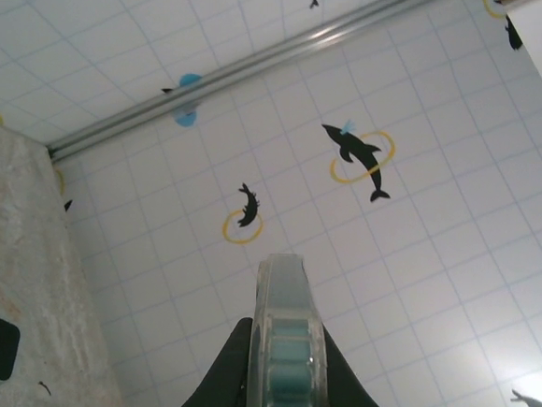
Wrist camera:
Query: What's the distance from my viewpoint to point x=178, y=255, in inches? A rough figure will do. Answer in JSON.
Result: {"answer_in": 28}
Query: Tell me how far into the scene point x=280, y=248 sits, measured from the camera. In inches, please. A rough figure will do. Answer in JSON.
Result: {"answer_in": 28}
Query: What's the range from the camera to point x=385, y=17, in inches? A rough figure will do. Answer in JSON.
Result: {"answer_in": 28}
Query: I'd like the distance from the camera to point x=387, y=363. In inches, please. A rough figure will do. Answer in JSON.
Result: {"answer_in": 26}
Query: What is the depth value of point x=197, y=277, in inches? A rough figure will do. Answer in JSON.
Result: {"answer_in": 28}
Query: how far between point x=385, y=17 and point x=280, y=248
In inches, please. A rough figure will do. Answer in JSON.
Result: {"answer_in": 20}
